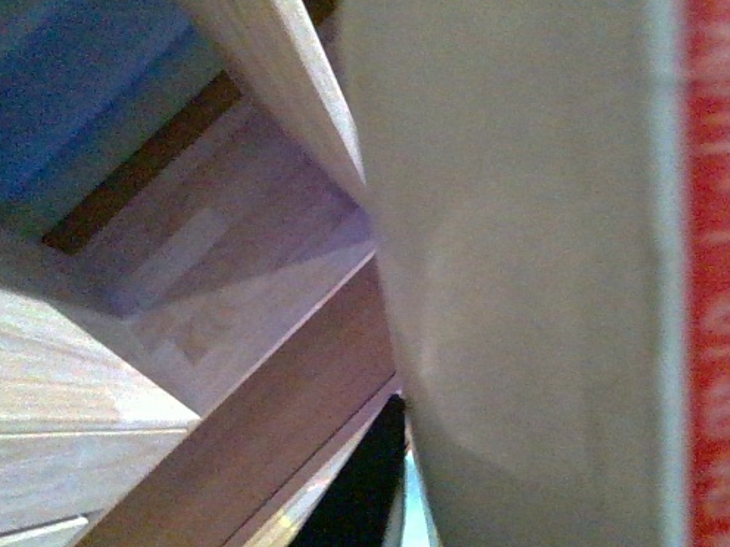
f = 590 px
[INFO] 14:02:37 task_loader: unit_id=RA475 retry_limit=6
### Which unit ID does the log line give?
The unit ID in the log line is RA475.

### Looking at this photo, what's the depth of the point at 527,287 (centimeters)? No need to be exact. Answer in a sentence.
I'd say 7 centimeters.

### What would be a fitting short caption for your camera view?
Wooden shelving behind a beige surface

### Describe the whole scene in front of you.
I see light wooden shelving at a steep tilt on the left, with a bluish area in the upper left corner. A blurry beige surface takes up much of the right side, with a pale strip and a red band with lighter markings along the right edge. Near the bottom there is a dark object and a bit of light blue.

### What's the front-to-back distance from the surface at 717,446 to the surface at 36,435, relative to the camera (centimeters)? No need to be exact. Answer in a sentence.
Depth difference is 40 centimeters.

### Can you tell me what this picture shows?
It shows a tilted, blurry view of wooden shelving, with a large beige surface edged in pale blue and red filling much of the right side.

### how much farther is the surface at 340,118 compared to the surface at 583,63
Measure in centimeters. No need to be exact. Answer in a sentence.
The surface at 340,118 is 39 centimeters farther back.

### Is the surface at 627,450 or the surface at 218,277 the nearer one? Tell me briefly.
The surface at 627,450, I think.

